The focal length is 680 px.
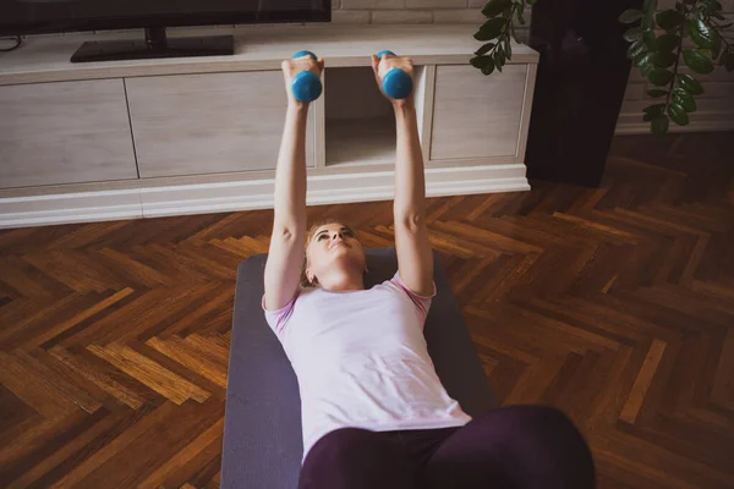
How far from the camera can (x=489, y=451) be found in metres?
1.11

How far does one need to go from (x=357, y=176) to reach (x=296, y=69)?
1253 mm

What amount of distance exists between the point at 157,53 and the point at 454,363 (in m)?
1.54

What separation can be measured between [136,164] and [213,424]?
1197 mm

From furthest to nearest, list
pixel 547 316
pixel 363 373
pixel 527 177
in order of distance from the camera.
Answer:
1. pixel 527 177
2. pixel 547 316
3. pixel 363 373

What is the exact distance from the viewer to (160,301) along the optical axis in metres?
2.04

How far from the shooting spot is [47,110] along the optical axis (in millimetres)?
2293

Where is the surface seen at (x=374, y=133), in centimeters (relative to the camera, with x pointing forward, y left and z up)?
(288, -3, 47)

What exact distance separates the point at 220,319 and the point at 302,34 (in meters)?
1.28

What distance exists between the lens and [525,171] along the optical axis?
2783 millimetres

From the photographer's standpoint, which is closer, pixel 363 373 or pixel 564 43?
pixel 363 373

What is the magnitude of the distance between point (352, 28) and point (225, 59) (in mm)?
630

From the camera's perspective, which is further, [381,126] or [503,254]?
[381,126]

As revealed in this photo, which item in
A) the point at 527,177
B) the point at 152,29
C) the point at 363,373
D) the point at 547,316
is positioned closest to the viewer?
the point at 363,373

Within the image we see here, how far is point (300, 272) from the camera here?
1515mm

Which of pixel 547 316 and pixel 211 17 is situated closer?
pixel 547 316

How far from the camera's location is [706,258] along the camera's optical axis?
2340 mm

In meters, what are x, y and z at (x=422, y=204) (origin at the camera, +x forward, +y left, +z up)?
(1.51, -0.12, 0.09)

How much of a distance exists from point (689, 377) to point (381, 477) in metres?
1.13

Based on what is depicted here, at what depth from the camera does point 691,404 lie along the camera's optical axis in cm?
172

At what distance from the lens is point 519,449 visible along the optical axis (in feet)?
3.54

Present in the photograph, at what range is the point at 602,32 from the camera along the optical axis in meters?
2.46

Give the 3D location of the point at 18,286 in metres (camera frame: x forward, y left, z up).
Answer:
(2.09, 1.08, -0.13)
